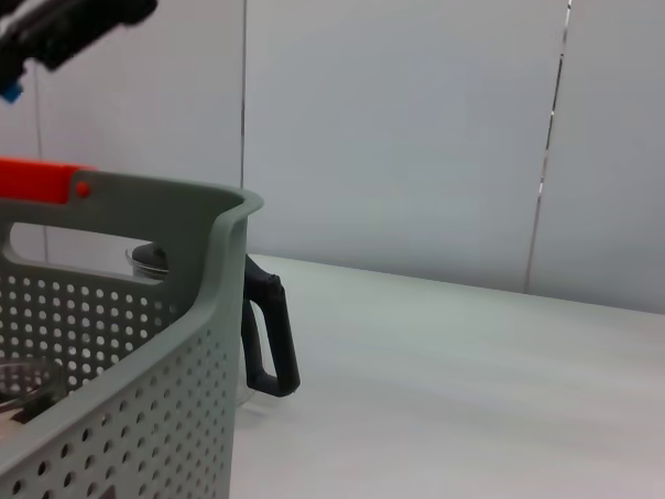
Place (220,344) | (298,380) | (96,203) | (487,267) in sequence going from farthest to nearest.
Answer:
(487,267) → (298,380) → (96,203) → (220,344)

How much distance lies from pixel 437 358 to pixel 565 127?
0.338m

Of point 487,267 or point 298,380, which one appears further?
point 487,267

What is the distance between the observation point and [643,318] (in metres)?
0.780

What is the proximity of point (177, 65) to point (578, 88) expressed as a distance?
19.51 inches

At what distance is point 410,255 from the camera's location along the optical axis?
879 millimetres

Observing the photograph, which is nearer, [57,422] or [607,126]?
[57,422]

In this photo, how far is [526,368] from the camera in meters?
0.630

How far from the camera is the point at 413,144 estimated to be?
2.754 ft

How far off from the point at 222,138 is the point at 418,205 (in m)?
0.273

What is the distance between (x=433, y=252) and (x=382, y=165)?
131mm

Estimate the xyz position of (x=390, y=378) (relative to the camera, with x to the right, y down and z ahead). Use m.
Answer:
(0.051, 0.113, 0.588)

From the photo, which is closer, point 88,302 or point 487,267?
point 88,302

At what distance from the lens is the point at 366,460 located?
1.528 feet

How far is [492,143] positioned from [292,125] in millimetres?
253

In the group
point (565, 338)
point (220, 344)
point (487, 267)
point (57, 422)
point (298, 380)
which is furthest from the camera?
point (487, 267)

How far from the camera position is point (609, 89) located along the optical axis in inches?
30.25

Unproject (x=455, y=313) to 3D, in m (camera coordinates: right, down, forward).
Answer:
(0.138, 0.072, 0.755)

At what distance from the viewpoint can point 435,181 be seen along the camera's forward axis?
84.5 centimetres

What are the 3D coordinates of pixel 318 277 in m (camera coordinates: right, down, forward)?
(-0.017, 0.035, 0.846)

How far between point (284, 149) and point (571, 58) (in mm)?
362

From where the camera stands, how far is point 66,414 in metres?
0.198

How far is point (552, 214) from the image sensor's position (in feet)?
2.694
